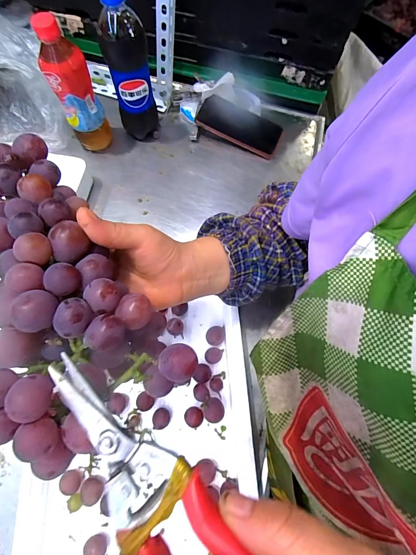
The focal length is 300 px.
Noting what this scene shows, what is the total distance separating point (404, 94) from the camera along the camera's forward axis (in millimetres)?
160

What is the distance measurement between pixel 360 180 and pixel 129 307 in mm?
174

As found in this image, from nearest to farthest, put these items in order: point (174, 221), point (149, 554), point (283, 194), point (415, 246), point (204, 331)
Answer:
point (149, 554) < point (415, 246) < point (283, 194) < point (204, 331) < point (174, 221)

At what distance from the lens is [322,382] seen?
0.23 meters

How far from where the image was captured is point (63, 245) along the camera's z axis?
0.21m

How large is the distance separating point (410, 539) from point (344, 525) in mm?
57

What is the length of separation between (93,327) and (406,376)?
0.18 metres

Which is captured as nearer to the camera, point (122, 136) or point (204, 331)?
point (204, 331)

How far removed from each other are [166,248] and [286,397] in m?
0.15

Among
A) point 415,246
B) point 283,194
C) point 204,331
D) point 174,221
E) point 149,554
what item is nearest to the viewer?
point 149,554

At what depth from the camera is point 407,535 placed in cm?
19.5

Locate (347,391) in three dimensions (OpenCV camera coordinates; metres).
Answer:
(0.091, 0.073, 0.203)

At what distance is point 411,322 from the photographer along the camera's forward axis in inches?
6.37

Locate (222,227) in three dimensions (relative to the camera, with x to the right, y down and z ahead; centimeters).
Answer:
(1.6, -5.8, 33.0)

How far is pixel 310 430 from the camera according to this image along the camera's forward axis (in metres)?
0.25

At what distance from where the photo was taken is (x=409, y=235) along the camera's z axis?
17.3cm

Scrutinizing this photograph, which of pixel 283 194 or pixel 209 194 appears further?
pixel 209 194

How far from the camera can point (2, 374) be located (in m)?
0.18

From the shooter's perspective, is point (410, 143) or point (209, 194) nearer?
point (410, 143)

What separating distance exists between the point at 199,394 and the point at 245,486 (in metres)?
0.12

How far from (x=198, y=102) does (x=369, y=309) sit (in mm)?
538

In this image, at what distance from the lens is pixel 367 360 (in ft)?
0.60

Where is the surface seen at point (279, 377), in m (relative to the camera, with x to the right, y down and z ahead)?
(0.056, 0.077, 0.245)
